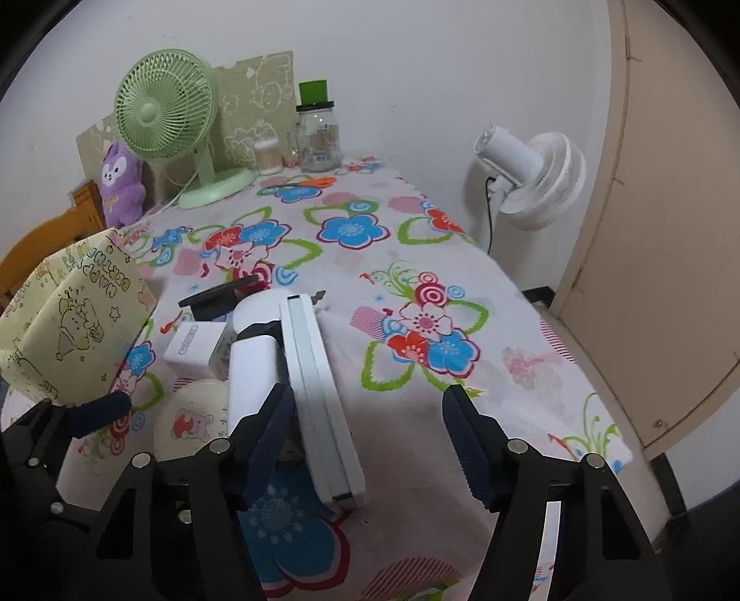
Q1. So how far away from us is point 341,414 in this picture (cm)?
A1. Roughly 11.7 centimetres

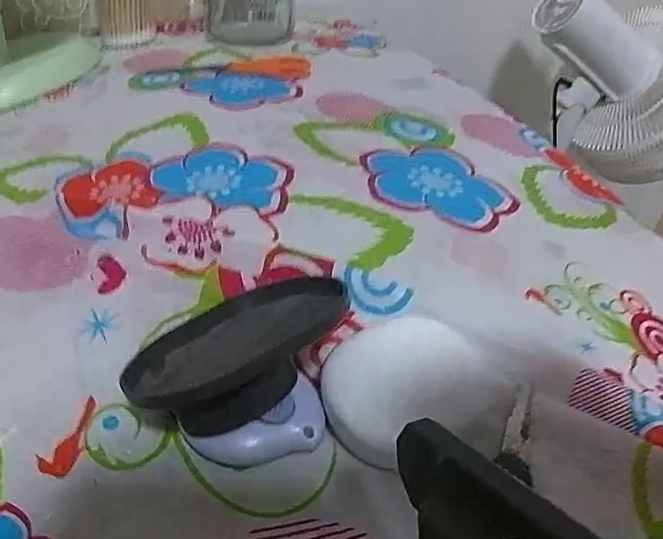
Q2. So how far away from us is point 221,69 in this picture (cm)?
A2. Roughly 40.4 centimetres

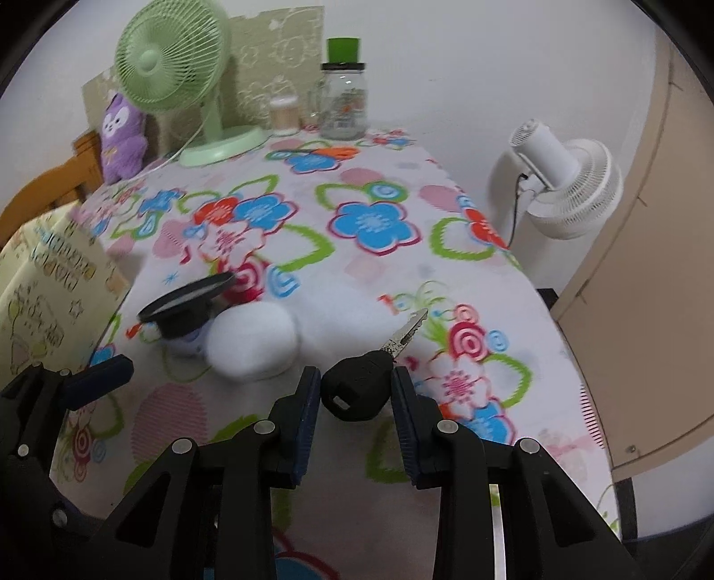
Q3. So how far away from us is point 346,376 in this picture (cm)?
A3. Roughly 11.8 centimetres

